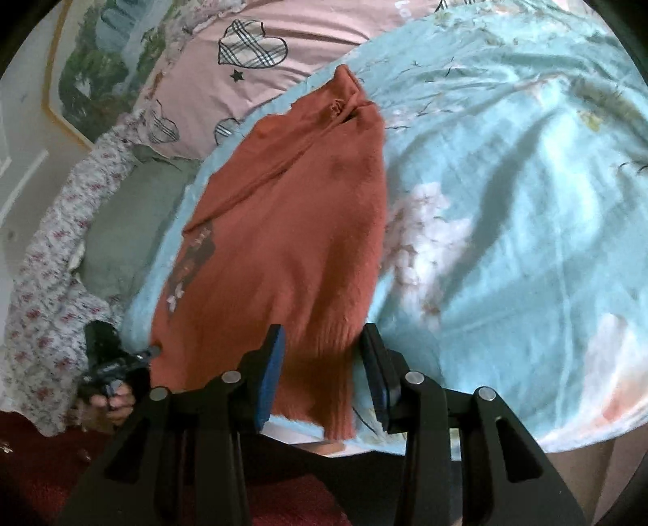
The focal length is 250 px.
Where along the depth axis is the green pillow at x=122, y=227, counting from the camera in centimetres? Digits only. 63.3
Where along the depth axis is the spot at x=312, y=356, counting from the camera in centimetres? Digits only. 12.2
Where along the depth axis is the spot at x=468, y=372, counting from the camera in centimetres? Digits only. 7.9
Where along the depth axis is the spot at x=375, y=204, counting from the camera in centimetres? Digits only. 14.7
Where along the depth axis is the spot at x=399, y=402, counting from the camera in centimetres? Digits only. 7.1
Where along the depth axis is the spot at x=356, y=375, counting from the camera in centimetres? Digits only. 10.9
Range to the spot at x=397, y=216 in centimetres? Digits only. 13.5
